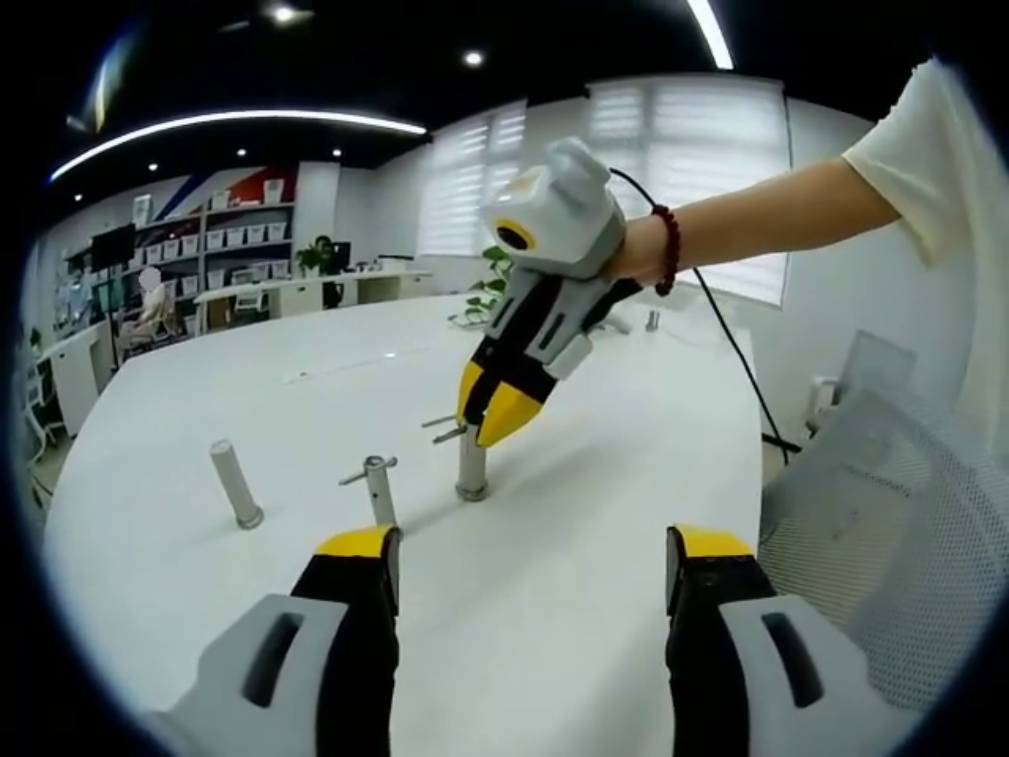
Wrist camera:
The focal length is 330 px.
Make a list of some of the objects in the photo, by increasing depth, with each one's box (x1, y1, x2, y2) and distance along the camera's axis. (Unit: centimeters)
1. white storage bin: [263, 178, 284, 205], 310.2 cm
2. white window blind: [418, 103, 525, 255], 312.1 cm

